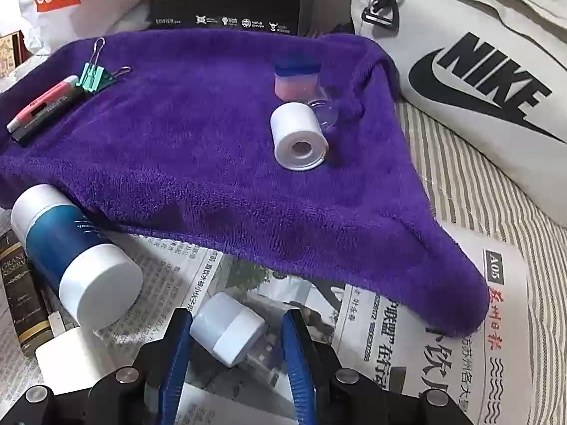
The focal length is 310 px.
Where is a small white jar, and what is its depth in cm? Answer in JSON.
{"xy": [229, 329], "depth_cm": 10.5}
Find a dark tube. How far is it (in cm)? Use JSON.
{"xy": [22, 290], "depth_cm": 12.4}
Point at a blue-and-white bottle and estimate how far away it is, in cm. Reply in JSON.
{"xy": [72, 245], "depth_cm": 11.1}
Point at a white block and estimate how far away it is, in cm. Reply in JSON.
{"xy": [67, 357], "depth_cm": 9.3}
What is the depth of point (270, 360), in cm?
11.8
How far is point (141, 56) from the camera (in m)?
0.26
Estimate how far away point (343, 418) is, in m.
0.06
